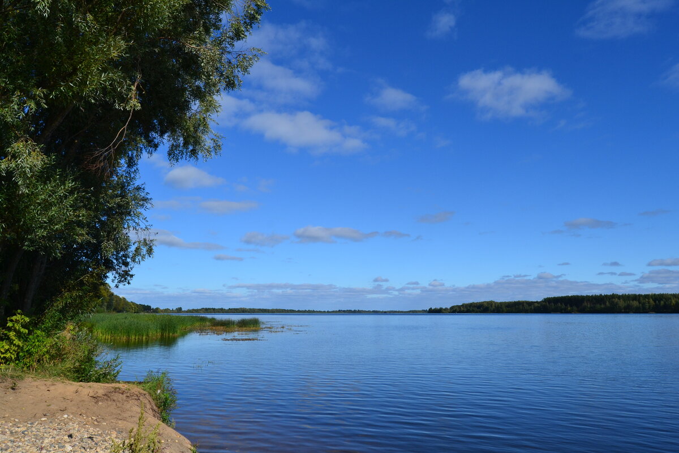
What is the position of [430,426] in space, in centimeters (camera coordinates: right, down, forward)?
(333, 732, 1664)

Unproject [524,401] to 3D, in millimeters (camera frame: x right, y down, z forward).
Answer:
(8439, 7999, 20703)

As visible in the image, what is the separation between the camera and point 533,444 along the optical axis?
14477mm

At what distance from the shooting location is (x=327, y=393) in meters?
22.5

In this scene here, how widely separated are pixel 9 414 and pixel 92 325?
102 ft

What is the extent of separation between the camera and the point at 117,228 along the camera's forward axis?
709 inches

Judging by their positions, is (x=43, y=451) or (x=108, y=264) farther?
(x=108, y=264)

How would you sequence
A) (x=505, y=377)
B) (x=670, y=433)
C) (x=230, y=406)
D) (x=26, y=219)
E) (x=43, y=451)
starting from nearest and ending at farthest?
(x=43, y=451)
(x=26, y=219)
(x=670, y=433)
(x=230, y=406)
(x=505, y=377)

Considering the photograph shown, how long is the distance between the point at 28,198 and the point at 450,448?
48.7ft

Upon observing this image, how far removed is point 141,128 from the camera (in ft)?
63.9

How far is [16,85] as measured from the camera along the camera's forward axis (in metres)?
13.3

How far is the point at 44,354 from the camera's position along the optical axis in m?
15.4

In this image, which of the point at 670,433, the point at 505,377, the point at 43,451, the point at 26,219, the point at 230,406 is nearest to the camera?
the point at 43,451

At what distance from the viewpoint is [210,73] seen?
17.5 metres

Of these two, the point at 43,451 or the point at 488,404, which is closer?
the point at 43,451

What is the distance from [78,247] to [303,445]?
12.2 meters

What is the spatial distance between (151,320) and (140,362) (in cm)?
2546

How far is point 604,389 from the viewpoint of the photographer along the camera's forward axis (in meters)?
23.4

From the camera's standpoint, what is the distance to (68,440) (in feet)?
30.1

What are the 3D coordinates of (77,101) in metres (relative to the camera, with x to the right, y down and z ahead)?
(-8.51, -4.06, 14.74)

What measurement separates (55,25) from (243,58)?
6.86m

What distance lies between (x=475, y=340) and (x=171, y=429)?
48834 mm

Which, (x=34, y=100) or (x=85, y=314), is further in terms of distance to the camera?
(x=85, y=314)
